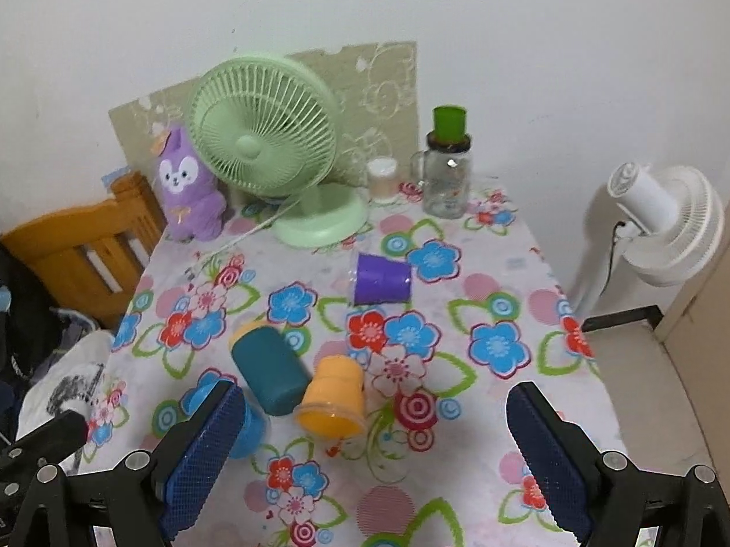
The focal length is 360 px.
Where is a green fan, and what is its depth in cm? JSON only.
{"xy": [263, 120], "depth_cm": 37.4}
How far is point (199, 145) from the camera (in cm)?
43.0
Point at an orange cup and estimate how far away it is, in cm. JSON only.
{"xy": [331, 411], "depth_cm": 31.5}
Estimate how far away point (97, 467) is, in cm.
33.3
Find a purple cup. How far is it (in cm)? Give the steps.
Pixel: (379, 280)
Edges: (351, 279), (411, 279)
Size in pixels = 411 - 351 = 60 px
True size ≈ 7.5 cm
Depth = focal length · true size / size in pixels = 360 · 7.5 / 60 = 45.0 cm
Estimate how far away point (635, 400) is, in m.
1.044
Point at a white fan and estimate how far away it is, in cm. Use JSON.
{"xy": [672, 233], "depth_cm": 54.3}
